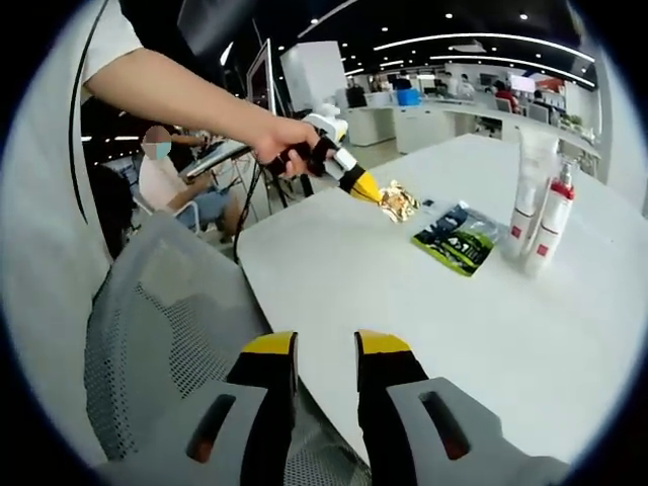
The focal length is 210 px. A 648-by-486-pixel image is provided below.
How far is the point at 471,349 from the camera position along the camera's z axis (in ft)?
0.530

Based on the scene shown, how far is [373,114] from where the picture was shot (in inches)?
125.87

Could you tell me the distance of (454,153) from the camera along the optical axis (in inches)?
23.75

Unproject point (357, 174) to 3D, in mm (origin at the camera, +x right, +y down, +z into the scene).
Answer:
(47, -94, 301)

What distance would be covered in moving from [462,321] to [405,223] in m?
0.207

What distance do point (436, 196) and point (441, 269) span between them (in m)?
0.212

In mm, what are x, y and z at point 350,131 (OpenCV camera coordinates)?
(455, -1964, 3535)

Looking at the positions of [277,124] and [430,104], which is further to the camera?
[430,104]

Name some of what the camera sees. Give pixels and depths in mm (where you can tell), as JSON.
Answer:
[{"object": "white tube", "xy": [529, 193]}, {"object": "dark green packet", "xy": [456, 239], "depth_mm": 289}, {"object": "red-capped pump bottle", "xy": [553, 218]}, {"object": "gold sachet", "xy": [398, 200], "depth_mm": 316}]

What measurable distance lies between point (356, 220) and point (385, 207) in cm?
8.8

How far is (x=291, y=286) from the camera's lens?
0.986 feet

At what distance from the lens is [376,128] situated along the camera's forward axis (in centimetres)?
334.8

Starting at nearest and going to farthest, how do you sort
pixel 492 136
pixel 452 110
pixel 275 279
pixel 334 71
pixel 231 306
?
pixel 231 306
pixel 275 279
pixel 452 110
pixel 492 136
pixel 334 71

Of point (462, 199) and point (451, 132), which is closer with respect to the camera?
point (462, 199)

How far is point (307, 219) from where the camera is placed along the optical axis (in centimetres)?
44.1

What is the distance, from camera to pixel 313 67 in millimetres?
3410

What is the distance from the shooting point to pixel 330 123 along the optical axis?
300 millimetres

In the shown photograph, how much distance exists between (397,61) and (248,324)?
623.9cm
